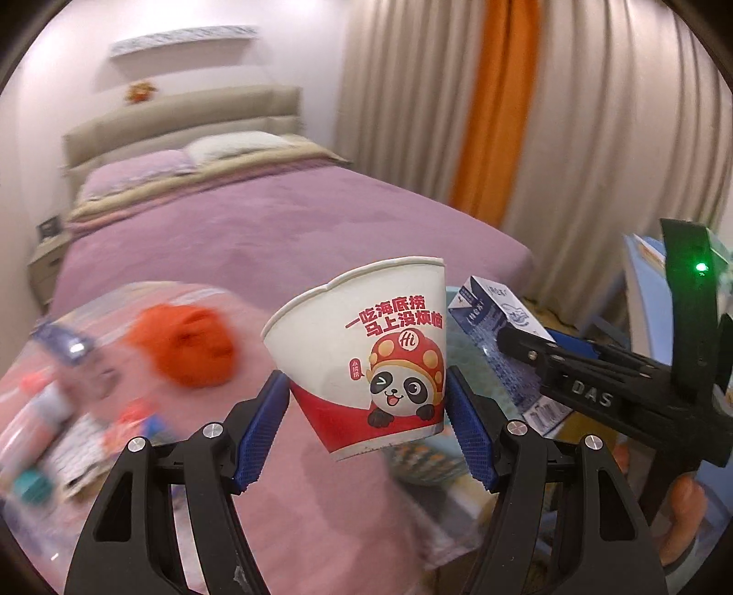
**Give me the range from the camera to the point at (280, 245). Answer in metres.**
About 0.796 metres from the camera.

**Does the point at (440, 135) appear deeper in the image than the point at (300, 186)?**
yes

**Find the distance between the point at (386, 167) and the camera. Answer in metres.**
2.013 metres from the camera.

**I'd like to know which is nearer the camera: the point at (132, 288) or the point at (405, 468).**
The point at (405, 468) is closest.

